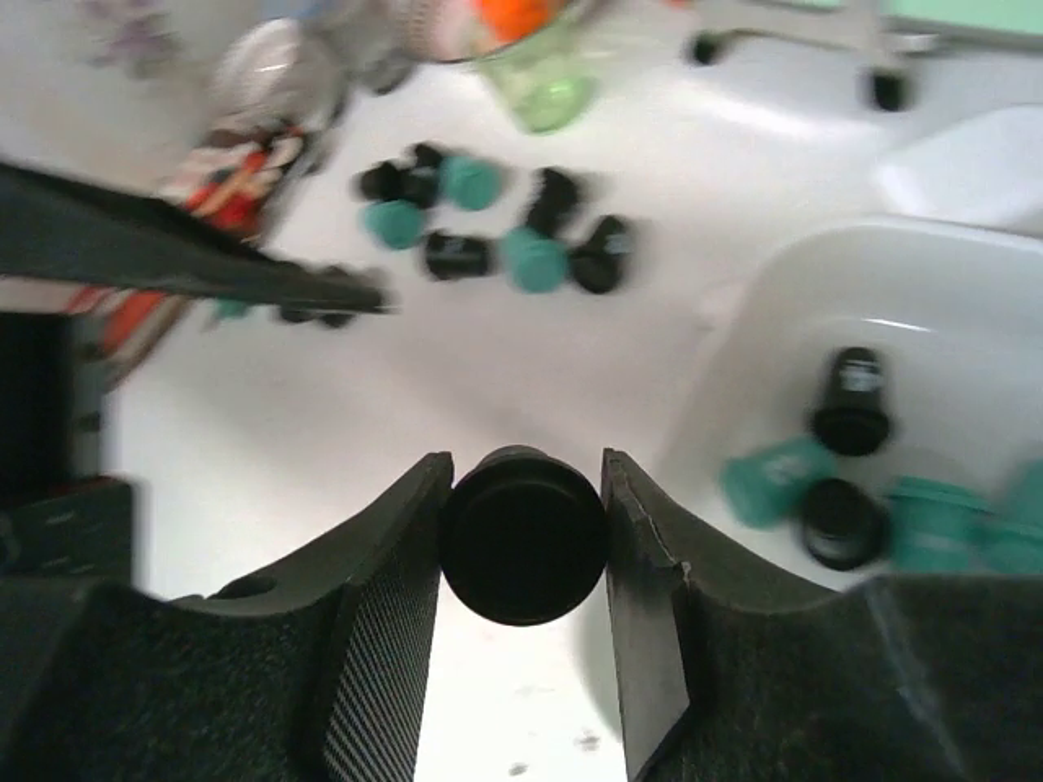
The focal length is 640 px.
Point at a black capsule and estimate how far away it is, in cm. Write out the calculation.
Position in the image: (450, 256)
Endpoints: (424, 255), (491, 255)
Size in pixels = 491 - 424 = 67 px
Real size ≈ 4.5 cm
Depth = focal length · real size / size in pixels = 640 · 4.5 / 67 = 43.0 cm
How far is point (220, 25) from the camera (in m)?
0.684
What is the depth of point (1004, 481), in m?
0.265
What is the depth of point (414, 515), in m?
0.107
